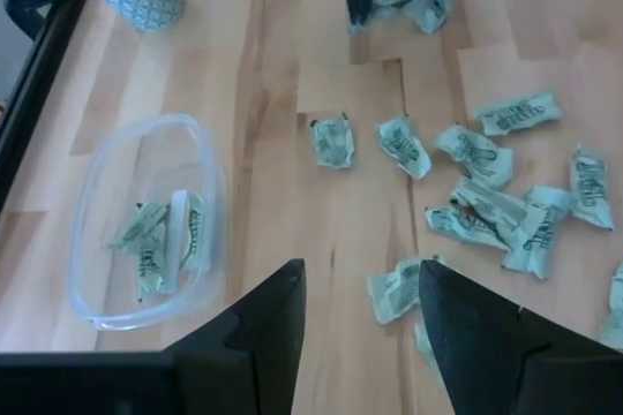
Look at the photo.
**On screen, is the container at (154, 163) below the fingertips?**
no

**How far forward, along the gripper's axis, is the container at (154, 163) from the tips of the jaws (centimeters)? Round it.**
about 21 cm

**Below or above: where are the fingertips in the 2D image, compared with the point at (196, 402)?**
above

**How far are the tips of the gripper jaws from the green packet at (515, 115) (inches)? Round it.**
about 8 in

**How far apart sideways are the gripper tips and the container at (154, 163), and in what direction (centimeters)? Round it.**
left 16 cm

